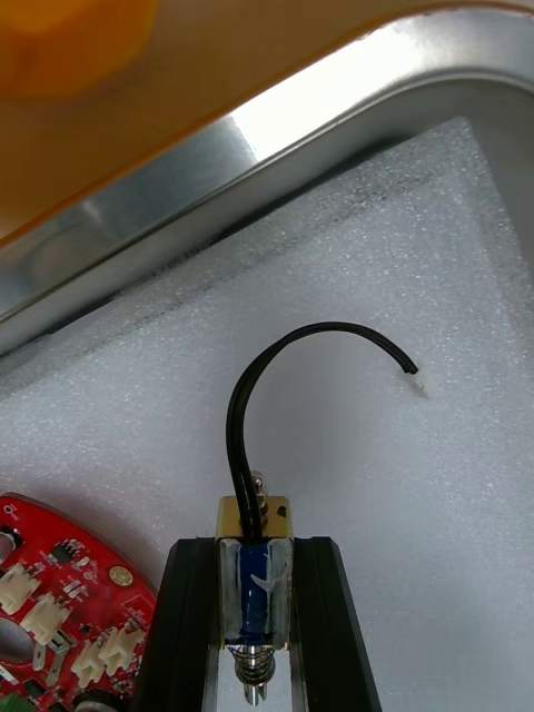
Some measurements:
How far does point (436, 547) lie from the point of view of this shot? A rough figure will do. The camera is 12 centimetres from point (436, 547).
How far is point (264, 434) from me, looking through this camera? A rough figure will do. 11 centimetres or so.
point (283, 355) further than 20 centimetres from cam no
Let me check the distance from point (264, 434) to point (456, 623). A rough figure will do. That's roughly 8 centimetres.
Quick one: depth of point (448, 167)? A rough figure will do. Approximately 9 centimetres.
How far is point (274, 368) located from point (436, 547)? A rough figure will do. I'd say 7 centimetres.
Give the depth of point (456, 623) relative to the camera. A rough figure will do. It's roughly 13 centimetres from the lens.
